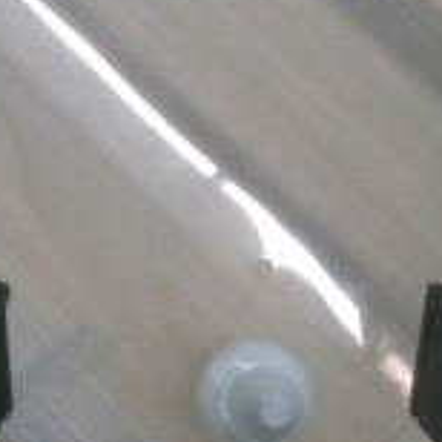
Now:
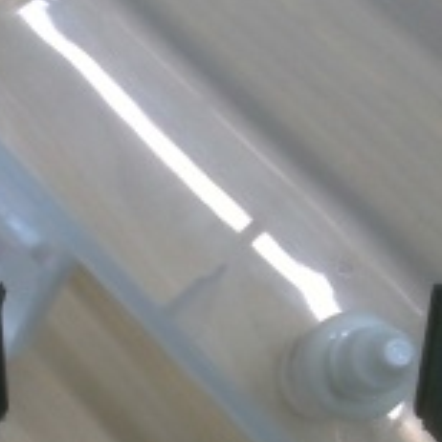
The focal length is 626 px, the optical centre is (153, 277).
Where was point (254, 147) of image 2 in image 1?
[165, 137]
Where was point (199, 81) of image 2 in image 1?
[105, 64]
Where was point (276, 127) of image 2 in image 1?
[190, 114]
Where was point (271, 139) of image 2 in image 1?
[184, 127]
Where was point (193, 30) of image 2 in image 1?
[97, 3]
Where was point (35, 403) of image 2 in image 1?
out of view
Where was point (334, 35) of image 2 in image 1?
[252, 5]
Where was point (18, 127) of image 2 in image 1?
out of view
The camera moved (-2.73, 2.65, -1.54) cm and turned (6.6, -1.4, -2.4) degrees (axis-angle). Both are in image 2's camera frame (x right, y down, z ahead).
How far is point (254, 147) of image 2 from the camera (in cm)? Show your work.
Match in image 1: (165, 137)
Lens distortion: small
Corrected for the turn = (165, 137) rotated by (-6.6, 1.4, 2.4) degrees = (184, 212)
Shift in x = 184 - 254 = -70 px
Pixels from centre = 184 - 153 = 31 px
Depth = (focal length * move right - pixels from centre * move ahead) / shift = (626 * (-2.73) - 31 * (-1.54)) / (-70) = (-1708.98 - (-47.74)) / (-70) = -1661.24 / (-70) = 23.7 cm
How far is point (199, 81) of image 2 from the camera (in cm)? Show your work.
Match in image 1: (105, 64)
Lens distortion: small
Corrected for the turn = (105, 64) rotated by (-6.6, 1.4, 2.4) degrees = (129, 141)
Shift in x = 129 - 199 = -70 px
Pixels from centre = 129 - 153 = -24 px
Depth = (focal length * move right - pixels from centre * move ahead) / shift = (626 * (-2.73) - (-24) * (-1.54)) / (-70) = (-1708.98 - 36.96) / (-70) = -1745.94 / (-70) = 24.9 cm
